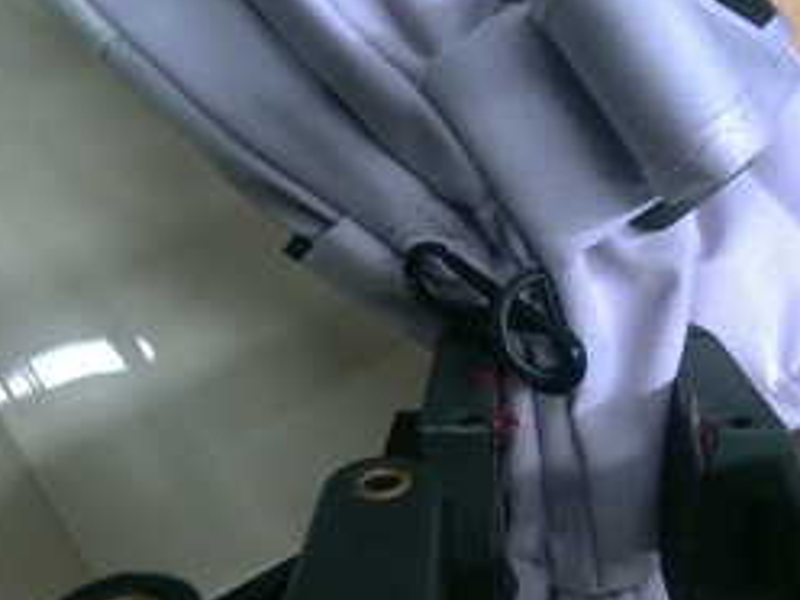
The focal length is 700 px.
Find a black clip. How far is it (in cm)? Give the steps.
Position in the image: (504, 317)
Edge pixels: (423, 243), (586, 365)
Span in the image = sqrt((586 - 423)^2 + (365 - 243)^2) = 204 px
True span ≈ 2.6 cm
Depth = focal length * true span / span in the image = 700 * 2.6 / 204 = 8.9 cm
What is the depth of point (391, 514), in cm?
6.8
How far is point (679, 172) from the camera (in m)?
0.081
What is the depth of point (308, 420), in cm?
18.9
